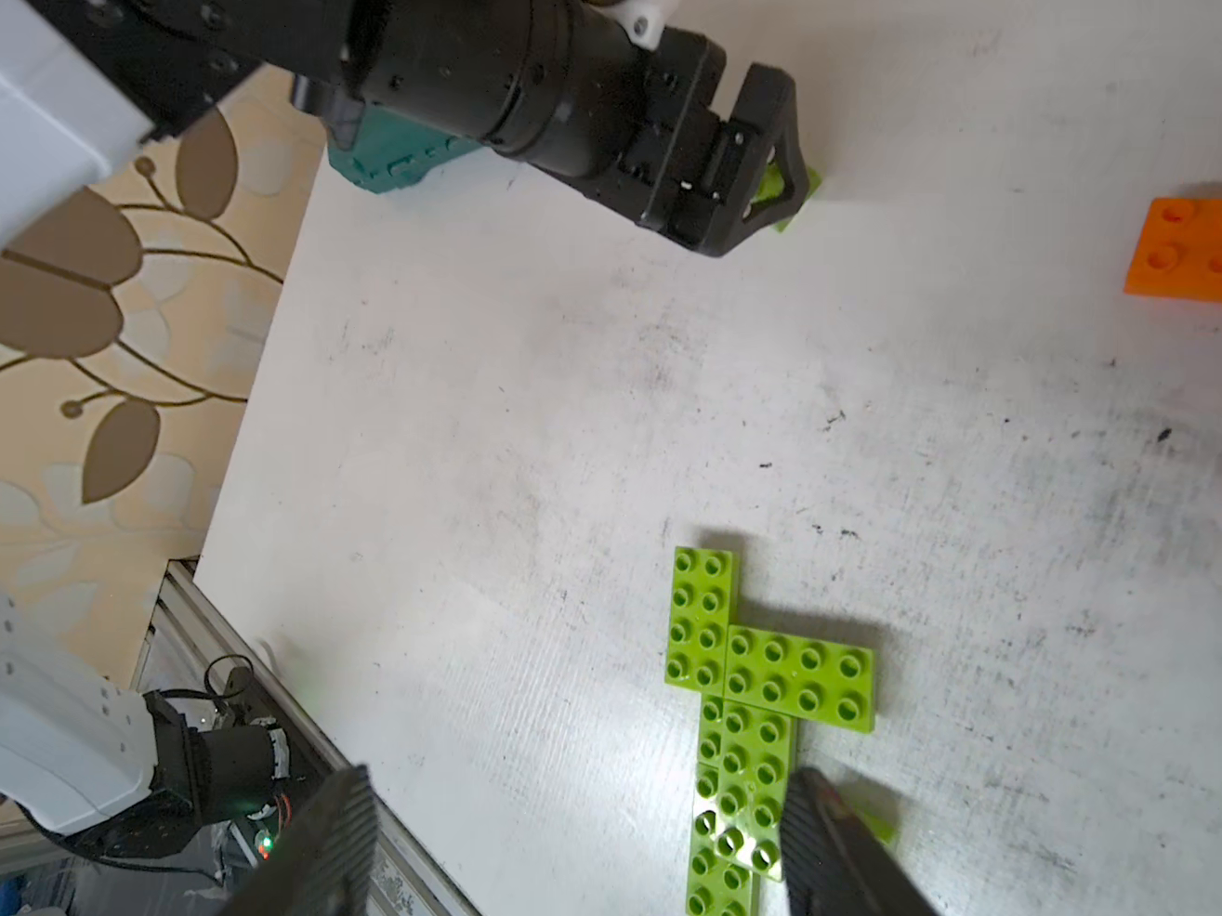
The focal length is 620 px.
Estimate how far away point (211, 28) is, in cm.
17.4
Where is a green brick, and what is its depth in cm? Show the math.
Position in the image: (797, 677)
Edges: (794, 716), (807, 640)
Apparent size = sqrt((807 - 794)**2 + (716 - 640)**2) = 77 px
Actual size ~ 3.1 cm
Depth = focal length * actual size / apparent size = 620 * 3.1 / 77 = 25.0 cm
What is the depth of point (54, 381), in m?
0.63
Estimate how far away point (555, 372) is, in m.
0.41
